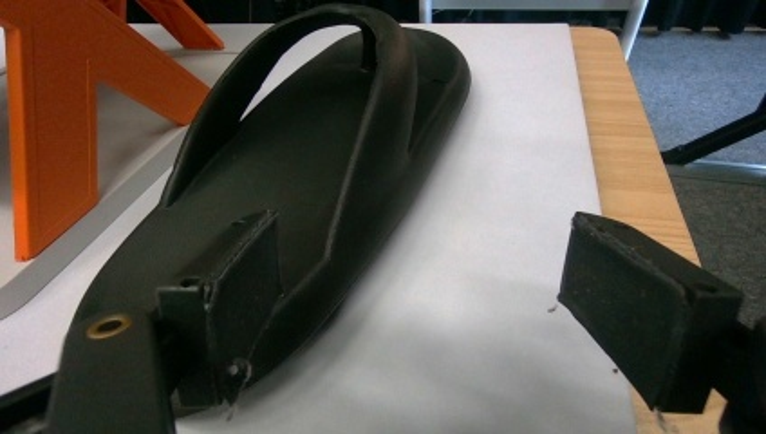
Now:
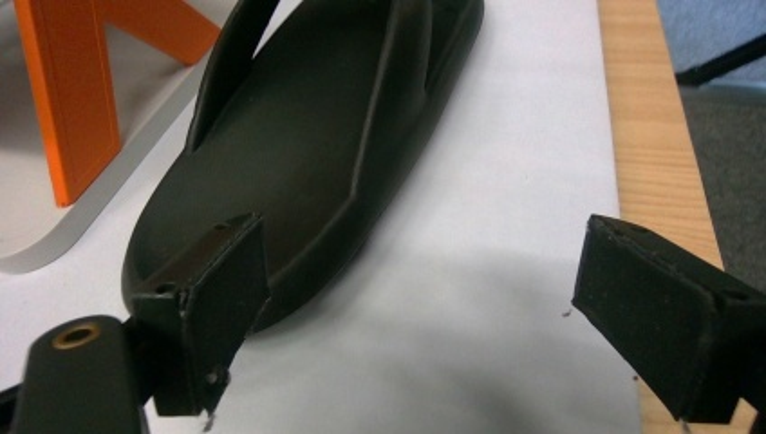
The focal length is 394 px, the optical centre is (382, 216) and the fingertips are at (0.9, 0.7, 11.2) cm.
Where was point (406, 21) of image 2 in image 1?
[390, 87]
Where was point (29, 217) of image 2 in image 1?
out of view
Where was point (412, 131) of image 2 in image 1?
[394, 192]
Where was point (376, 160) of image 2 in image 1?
[354, 220]
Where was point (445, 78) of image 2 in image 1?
[429, 144]
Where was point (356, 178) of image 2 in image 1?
[332, 238]
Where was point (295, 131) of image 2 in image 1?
[275, 189]
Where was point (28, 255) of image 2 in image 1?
out of view
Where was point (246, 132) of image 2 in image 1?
[225, 190]
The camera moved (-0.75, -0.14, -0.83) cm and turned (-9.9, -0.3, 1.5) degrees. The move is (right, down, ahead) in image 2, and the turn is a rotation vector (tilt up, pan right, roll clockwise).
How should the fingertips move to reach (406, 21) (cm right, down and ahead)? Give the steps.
In image 1: (390, 87)
Lens distortion: small
Without the rotation = (390, 87) rotated by (9.9, 0.3, -1.5) degrees = (388, 6)
Shift in x = 388 - 406 = -18 px
Pixels from centre = 388 - 382 = 6 px
Depth = (focal length × move right - pixels from centre × move ahead) / shift = (394 × (-0.75) - 6 × (-0.83)) / (-18) = (-295.5 - (-4.98)) / (-18) = -290.52 / (-18) = 16.1 cm
Right of the camera = (x - centre x) × depth / focal length = (406 - 382) × 16.1 / 394 = 1.0 cm
Down from the camera = (y - centre y) × depth / focal length = (21 - 216) × 16.1 / 394 = -8.0 cm
From the fingertips = (right, down, depth) - fingertips = (1.0, -8.0, 16.1) - (0.9, 0.7, 11.2) = (0.1, -8.7, 4.9) cm
Between the fingers? no
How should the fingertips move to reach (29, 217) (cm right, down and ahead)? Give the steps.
In image 1: out of view, so can't triangulate
Depth by eye ≈ 18.1 cm
Right of the camera ≈ -16.4 cm
Down from the camera ≈ 0.1 cm
From the fingertips = (right, down, depth) - fingertips = (-16.4, 0.1, 18.1) - (0.9, 0.7, 11.2) = (-17.3, -0.6, 6.9) cm
Between the fingers? no
